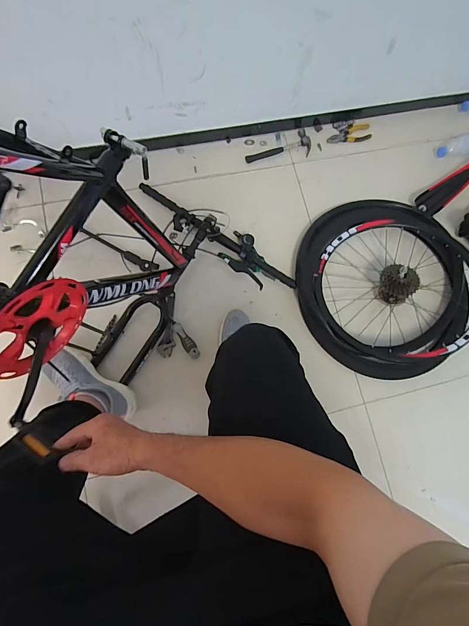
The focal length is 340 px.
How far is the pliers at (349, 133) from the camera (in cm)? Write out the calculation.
Edge pixels: (327, 139), (372, 136)
Real span across the view ≈ 15.4 cm
Span in pixels = √((372 − 327)² + (139 − 136)²) = 45 px
Distance = focal length × real span / span in pixels = 340 × 15.4 / 45 = 116.4 cm
